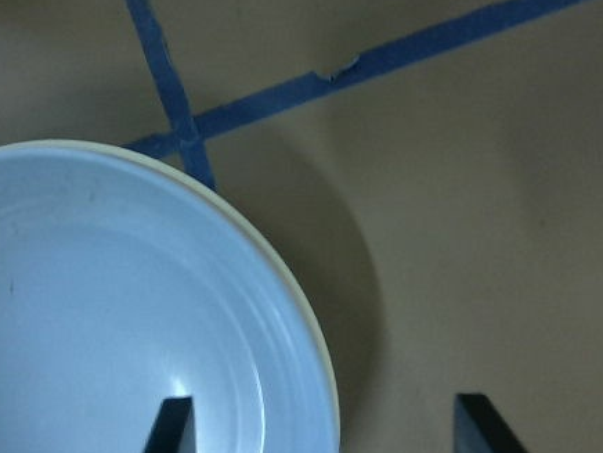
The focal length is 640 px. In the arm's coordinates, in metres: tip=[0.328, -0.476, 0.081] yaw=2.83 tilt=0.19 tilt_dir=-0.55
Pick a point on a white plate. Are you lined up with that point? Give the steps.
White plate: at (49, 288)
Where the gripper would land: (348, 333)
Offset right in the image ≈ -0.118 m
Offset up in the image ≈ 0.017 m
Image right, in the arm's axes = (cos(yaw), sin(yaw)) = (cos(2.83), sin(2.83)) = (-0.952, 0.307)
Image up, in the arm's axes = (-sin(yaw), cos(yaw)) = (-0.307, -0.952)
Move = offset right × image right + offset up × image up = -0.118 × (-0.952, 0.307) + 0.017 × (-0.307, -0.952) = (0.107, -0.052) m
Target = tip + move = (0.328, -0.476) + (0.107, -0.052) = (0.435, -0.528) m
Distance to move = √(0.107² + (-0.052)²) = 0.119 m
Lined up (within 0.02 m)? 0.119 ≥ 0.02, so no
